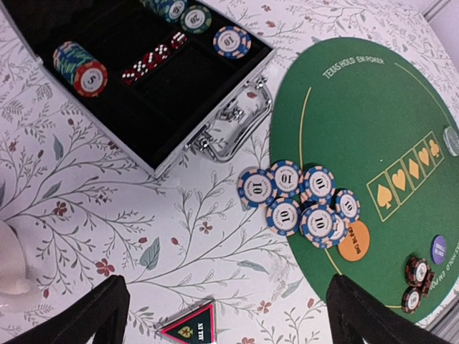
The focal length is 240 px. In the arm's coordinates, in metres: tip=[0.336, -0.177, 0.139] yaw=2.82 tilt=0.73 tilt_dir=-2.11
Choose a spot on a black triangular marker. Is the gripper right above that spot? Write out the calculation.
Black triangular marker: pixel (190, 326)
Going straight down, the gripper lands at: (201, 258)
Offset right in the image ≈ -0.012 m
Offset up in the image ≈ -0.069 m
Image right, in the arm's axes = (cos(yaw), sin(yaw)) = (cos(2.82), sin(2.82)) = (-0.949, 0.316)
Image up, in the arm's axes = (-sin(yaw), cos(yaw)) = (-0.316, -0.949)
Move = offset right * image right + offset up * image up = -0.012 * (-0.949, 0.316) + (-0.069) * (-0.316, -0.949) = (0.033, 0.062) m
Goal = tip + move = (0.336, -0.177) + (0.033, 0.062) = (0.369, -0.115) m
Distance to move = sqrt(0.033^2 + 0.062^2) = 0.070 m
Lined up (within 0.02 m)? 0.070 >= 0.02, so no
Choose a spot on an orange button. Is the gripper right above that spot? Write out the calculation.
Orange button: pixel (353, 241)
Going straight down, the gripper lands at: (201, 258)
Offset right in the image ≈ 0.173 m
Offset up in the image ≈ 0.009 m
Image right, in the arm's axes = (cos(yaw), sin(yaw)) = (cos(2.82), sin(2.82)) = (-0.949, 0.316)
Image up, in the arm's axes = (-sin(yaw), cos(yaw)) = (-0.316, -0.949)
Move = offset right * image right + offset up * image up = 0.173 * (-0.949, 0.316) + 0.009 * (-0.316, -0.949) = (-0.167, 0.046) m
Goal = tip + move = (0.336, -0.177) + (-0.167, 0.046) = (0.169, -0.131) m
Distance to move = sqrt((-0.167)^2 + 0.046^2) = 0.173 m
Lined up (within 0.02 m)? 0.173 >= 0.02, so no
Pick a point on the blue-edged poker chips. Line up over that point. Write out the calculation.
Blue-edged poker chips: pixel (318, 184)
Going straight down, the gripper lands at: (201, 258)
Offset right in the image ≈ 0.123 m
Offset up in the image ≈ 0.074 m
Image right, in the arm's axes = (cos(yaw), sin(yaw)) = (cos(2.82), sin(2.82)) = (-0.949, 0.316)
Image up, in the arm's axes = (-sin(yaw), cos(yaw)) = (-0.316, -0.949)
Move = offset right * image right + offset up * image up = 0.123 * (-0.949, 0.316) + 0.074 * (-0.316, -0.949) = (-0.140, -0.031) m
Goal = tip + move = (0.336, -0.177) + (-0.140, -0.031) = (0.196, -0.208) m
Distance to move = sqrt((-0.140)^2 + (-0.031)^2) = 0.143 m
Lined up before the move (within 0.02 m)? 0.143 >= 0.02, so no
